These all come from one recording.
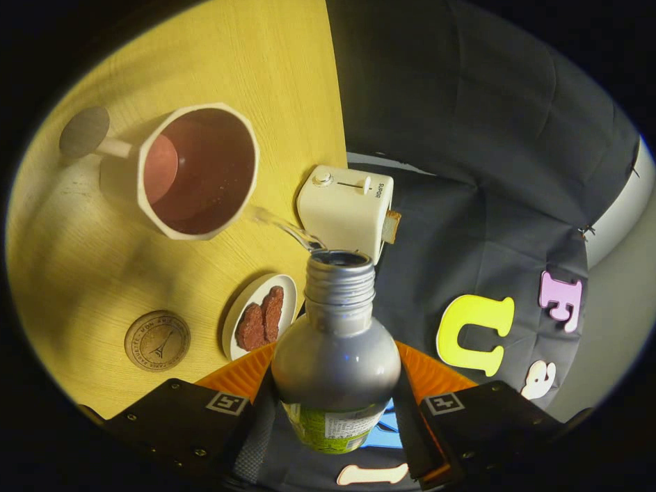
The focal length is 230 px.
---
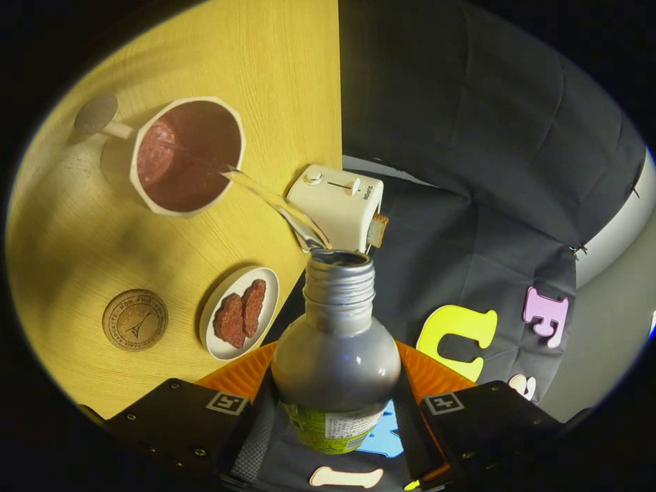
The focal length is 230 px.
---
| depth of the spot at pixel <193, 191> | 144 mm |
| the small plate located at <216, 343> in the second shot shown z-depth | 307 mm |
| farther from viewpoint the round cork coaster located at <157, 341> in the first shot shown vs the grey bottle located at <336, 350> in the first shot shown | The round cork coaster |
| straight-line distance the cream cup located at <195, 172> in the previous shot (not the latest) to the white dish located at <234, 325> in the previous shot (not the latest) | 223 mm |
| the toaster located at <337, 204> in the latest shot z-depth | 382 mm |
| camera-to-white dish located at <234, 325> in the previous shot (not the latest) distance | 272 mm |
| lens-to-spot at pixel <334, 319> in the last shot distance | 88 mm |
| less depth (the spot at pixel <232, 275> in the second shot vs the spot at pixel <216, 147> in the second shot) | The spot at pixel <216, 147> in the second shot |
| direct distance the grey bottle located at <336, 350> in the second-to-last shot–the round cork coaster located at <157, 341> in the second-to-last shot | 213 mm |
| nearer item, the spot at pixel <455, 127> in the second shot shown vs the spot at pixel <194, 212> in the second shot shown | The spot at pixel <194, 212> in the second shot shown |
